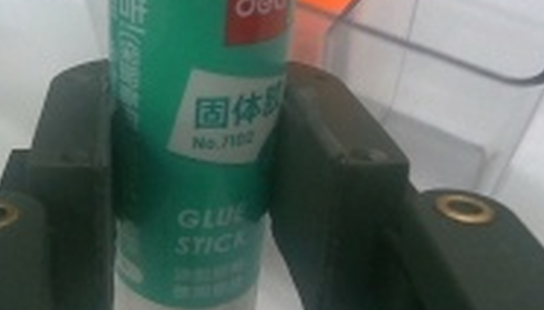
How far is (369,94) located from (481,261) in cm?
8.4

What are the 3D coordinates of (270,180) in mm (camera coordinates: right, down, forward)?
(-1, 4, 99)

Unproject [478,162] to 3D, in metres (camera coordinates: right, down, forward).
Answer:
(0.043, 0.001, 0.149)

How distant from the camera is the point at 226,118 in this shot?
0.088m

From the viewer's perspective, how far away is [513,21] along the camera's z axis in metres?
0.196

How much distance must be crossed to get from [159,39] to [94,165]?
0.065ft

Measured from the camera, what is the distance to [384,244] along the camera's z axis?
0.083m

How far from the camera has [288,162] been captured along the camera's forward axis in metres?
0.094

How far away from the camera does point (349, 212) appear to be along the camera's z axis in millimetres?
81

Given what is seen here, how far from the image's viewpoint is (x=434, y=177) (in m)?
0.158

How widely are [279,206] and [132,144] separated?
2.4 cm

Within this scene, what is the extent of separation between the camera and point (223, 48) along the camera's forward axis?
0.273 ft

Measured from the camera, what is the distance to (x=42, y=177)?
0.073 m

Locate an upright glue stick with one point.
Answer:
(203, 59)

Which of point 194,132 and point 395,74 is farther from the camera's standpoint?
point 395,74

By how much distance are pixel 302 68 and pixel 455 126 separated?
0.052 meters

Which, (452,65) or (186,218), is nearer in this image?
(186,218)

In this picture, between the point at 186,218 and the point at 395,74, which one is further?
the point at 395,74
